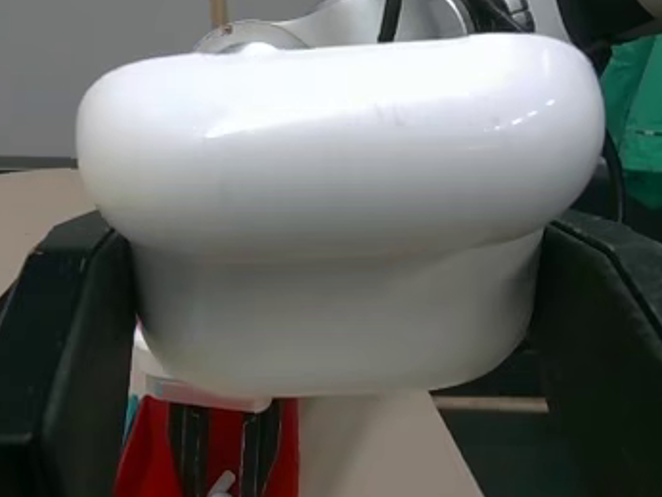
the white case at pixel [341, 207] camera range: 3.0 inches
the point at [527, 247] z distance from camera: 3.6 inches
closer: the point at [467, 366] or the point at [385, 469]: The point at [467, 366]
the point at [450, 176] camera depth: 3.0 inches
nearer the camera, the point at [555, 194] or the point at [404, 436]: The point at [555, 194]
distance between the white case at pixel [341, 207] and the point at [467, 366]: 1.2 inches
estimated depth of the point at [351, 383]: 3.8 inches
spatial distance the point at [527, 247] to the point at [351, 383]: 1.1 inches
